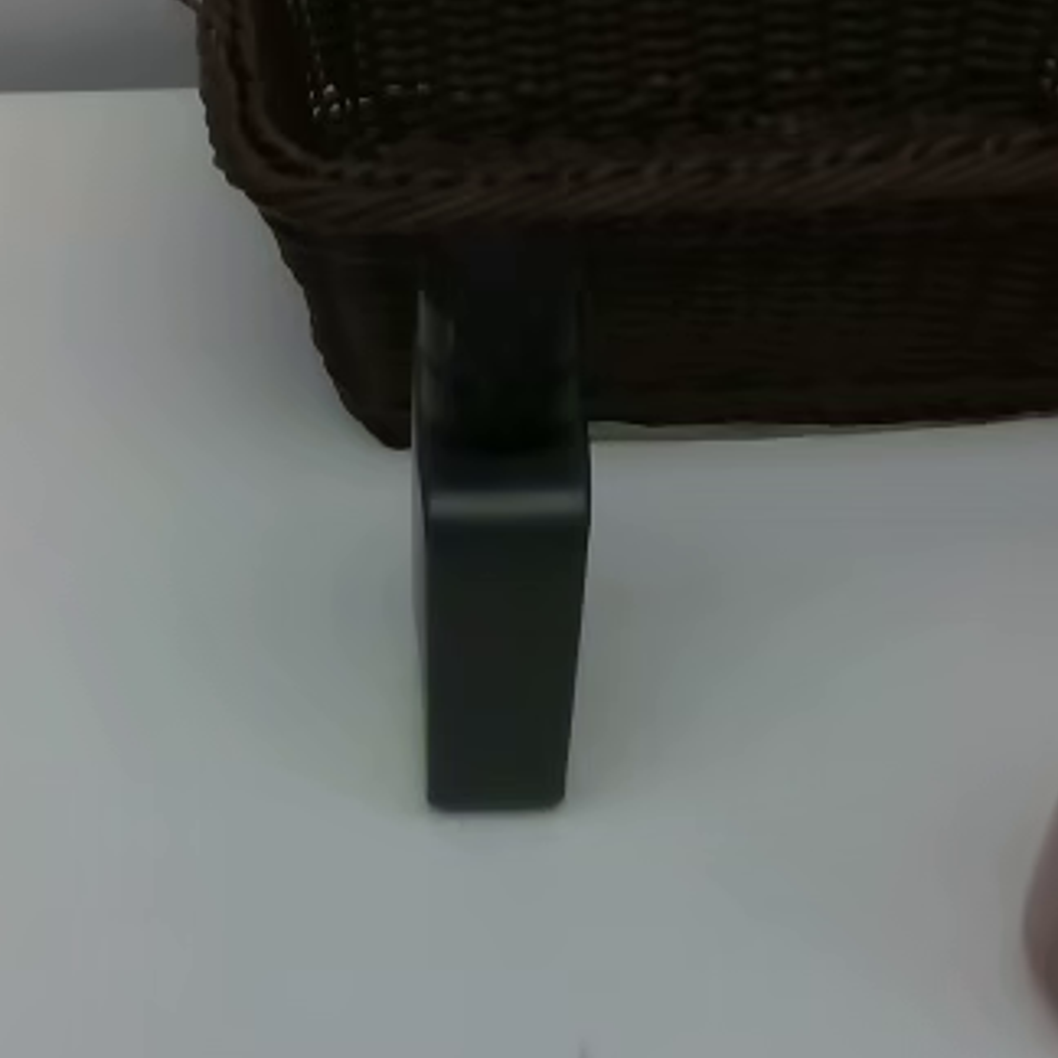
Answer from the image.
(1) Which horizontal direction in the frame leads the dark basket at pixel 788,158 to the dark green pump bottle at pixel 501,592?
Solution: Left
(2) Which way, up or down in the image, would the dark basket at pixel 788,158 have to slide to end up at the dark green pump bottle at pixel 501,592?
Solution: Down
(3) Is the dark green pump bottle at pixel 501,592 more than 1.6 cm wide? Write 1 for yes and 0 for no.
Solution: 1
